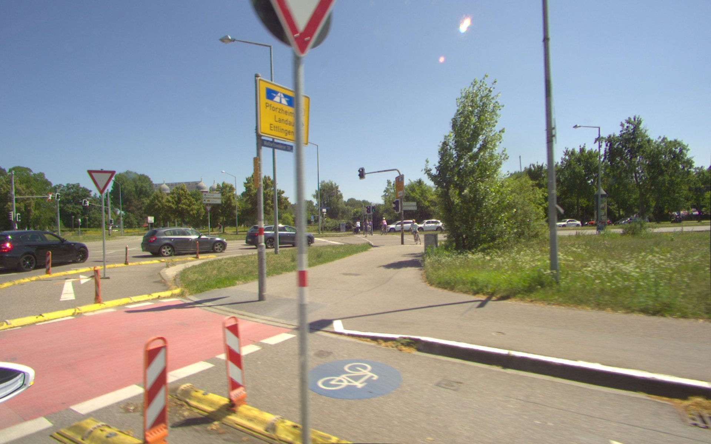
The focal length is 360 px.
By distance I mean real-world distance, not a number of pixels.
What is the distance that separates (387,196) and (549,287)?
171 ft

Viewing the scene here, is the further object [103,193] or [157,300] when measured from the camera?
[103,193]

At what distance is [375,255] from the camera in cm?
1700

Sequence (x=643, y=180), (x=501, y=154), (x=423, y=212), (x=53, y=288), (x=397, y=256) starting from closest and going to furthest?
(x=53, y=288), (x=501, y=154), (x=397, y=256), (x=643, y=180), (x=423, y=212)

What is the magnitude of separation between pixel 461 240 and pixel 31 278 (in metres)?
13.2

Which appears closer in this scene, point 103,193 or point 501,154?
point 103,193

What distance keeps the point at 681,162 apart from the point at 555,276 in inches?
1494

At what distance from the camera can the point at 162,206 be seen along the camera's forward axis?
78191 mm

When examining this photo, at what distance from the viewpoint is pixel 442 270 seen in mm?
8627

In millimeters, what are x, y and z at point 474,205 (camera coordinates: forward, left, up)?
(12815, -4162, 785)

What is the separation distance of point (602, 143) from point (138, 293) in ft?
132

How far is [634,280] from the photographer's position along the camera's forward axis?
6584 millimetres

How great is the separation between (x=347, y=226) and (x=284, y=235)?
131ft

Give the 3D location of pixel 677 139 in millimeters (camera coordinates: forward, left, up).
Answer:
(33460, -29619, 7890)

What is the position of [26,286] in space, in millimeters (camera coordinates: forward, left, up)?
(9332, 8451, -1423)

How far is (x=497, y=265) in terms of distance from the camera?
961cm

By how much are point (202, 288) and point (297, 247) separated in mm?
11822

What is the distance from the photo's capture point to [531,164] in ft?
199

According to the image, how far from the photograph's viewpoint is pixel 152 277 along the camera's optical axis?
10.8 metres

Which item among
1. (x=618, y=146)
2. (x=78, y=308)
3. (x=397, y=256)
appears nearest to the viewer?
(x=78, y=308)

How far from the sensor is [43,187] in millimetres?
72588

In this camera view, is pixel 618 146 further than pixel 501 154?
Yes

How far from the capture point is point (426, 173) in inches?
518
